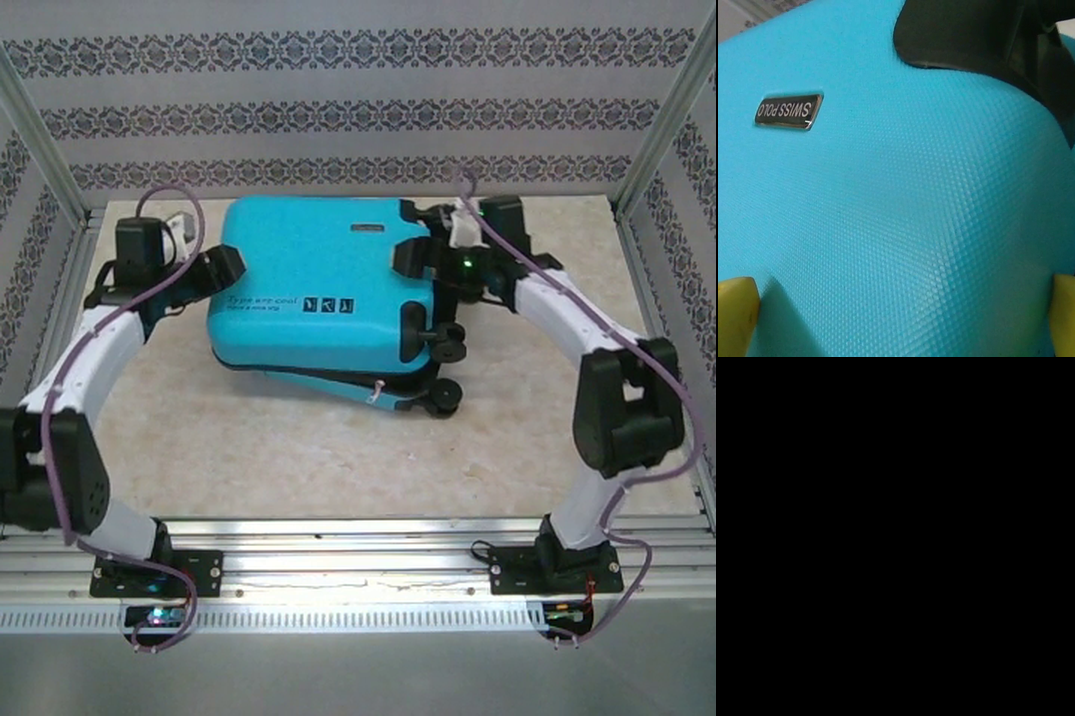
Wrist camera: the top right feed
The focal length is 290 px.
Compute the depth of the SWISS POLO badge located at column 789, row 111 in camera coordinates. (Unit: centimetres) 12.5 cm
Does the spot at column 899, row 281 sit beyond the 4 cm mark from the camera? Yes or no? Yes
Of the spot at column 805, row 163 and the spot at column 973, row 44, which one is farther from the camera? The spot at column 805, row 163
Compared with the spot at column 741, row 196, is the spot at column 1020, row 230 closer to the camera? Yes or no? Yes
From the SWISS POLO badge located at column 789, row 111, how far is the spot at column 788, row 267 (centimetres)? 6.6 cm
